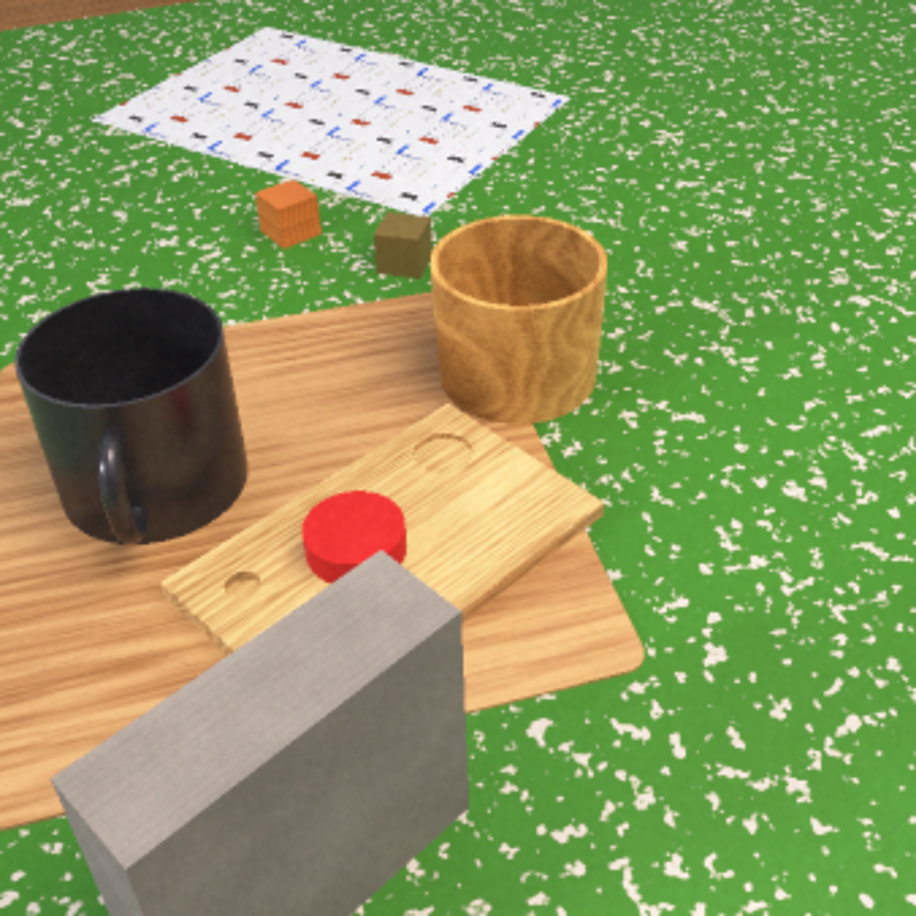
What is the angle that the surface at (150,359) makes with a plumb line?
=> 0°
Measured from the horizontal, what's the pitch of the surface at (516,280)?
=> 88°
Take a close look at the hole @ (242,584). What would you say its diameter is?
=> 0.6 inches
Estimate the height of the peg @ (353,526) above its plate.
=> 0.6 inches
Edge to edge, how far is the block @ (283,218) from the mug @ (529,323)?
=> 5.4 inches
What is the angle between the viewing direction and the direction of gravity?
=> 48°
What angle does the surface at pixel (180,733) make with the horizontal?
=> 0°
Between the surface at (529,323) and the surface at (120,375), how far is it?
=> 8.0 inches
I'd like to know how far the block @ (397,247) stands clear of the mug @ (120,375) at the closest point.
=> 6.4 inches
